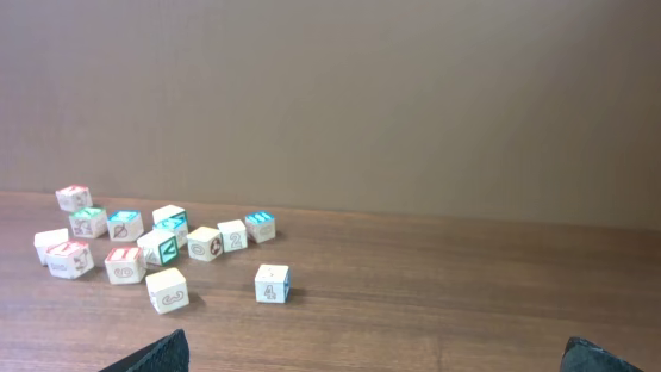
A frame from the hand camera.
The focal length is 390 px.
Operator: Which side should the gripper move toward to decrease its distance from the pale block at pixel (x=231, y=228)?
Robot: left
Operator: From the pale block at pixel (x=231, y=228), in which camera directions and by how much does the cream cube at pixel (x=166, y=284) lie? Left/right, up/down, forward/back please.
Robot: 22 millimeters to the left, 51 millimeters down, 117 millimeters back
